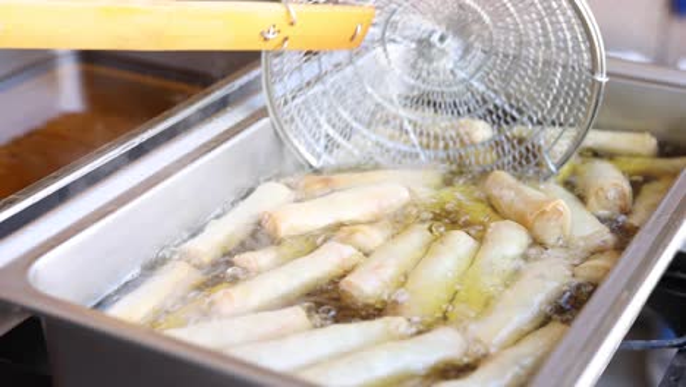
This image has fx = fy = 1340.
Question: dist the pale uncooked spring roll at [321, 343] to point [371, 235] in cm? Tell me briefly.
Answer: Around 14.6 cm.

Question: Now find how far point [548, 157] is from point [274, 301]. Report lengths in cm. Tell me briefly.
Answer: Approximately 27.5 cm.

Question: I'd like to know which is nearer the camera: point [274, 301] or point [548, 157]. Answer in a sentence.
Answer: That would be point [274, 301].

Question: Does the camera see the pale uncooked spring roll at [321, 343] at a greater distance than point [371, 235]?
Answer: no

Question: What depth would a depth sensor at the camera report for point [412, 18] in cm? Answer in a sentence.
Answer: The depth is 99.8 cm.

